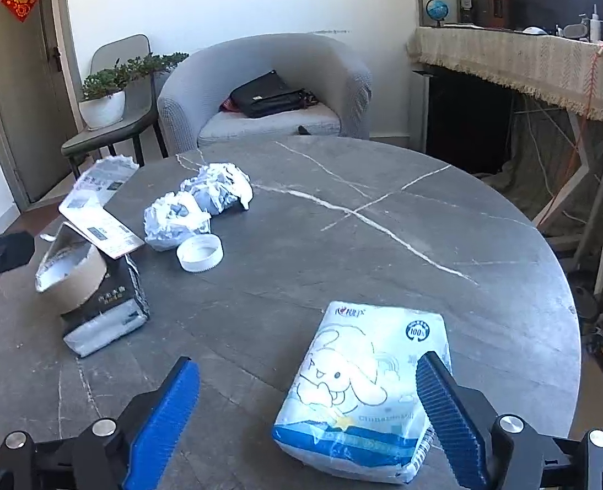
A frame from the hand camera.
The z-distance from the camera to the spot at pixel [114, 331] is 0.164 metres.
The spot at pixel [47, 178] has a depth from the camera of 2.018 metres.
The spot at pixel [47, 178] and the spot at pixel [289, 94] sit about 2.057 metres from each other.
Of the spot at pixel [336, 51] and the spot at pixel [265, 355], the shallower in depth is the spot at pixel [265, 355].
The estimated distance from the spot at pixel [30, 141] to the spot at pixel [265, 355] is 2.700 metres.
